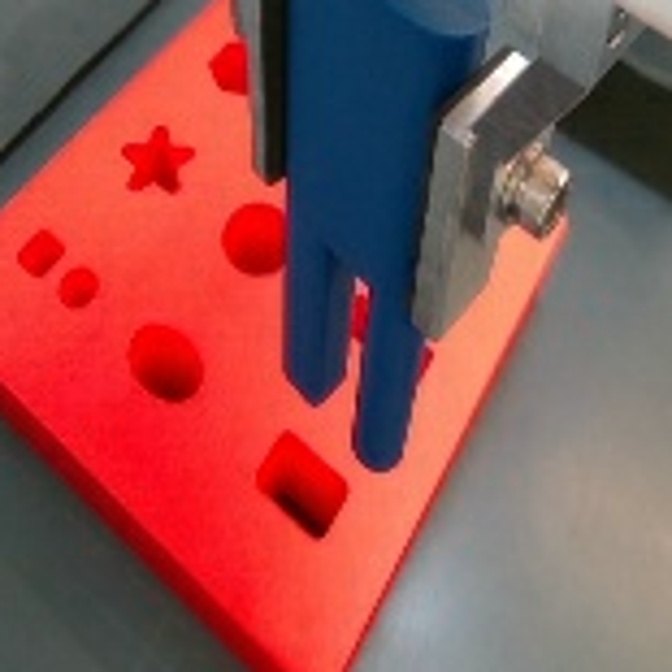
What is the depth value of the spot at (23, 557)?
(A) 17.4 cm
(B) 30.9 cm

(B) 30.9 cm

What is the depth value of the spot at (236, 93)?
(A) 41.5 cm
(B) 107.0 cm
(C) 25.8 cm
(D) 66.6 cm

(A) 41.5 cm

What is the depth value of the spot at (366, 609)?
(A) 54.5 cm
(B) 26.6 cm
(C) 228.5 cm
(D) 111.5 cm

(B) 26.6 cm

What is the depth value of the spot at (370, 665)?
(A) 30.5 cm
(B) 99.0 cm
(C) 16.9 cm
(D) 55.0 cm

(A) 30.5 cm

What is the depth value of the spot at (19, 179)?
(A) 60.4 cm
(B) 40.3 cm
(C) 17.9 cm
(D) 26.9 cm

(B) 40.3 cm

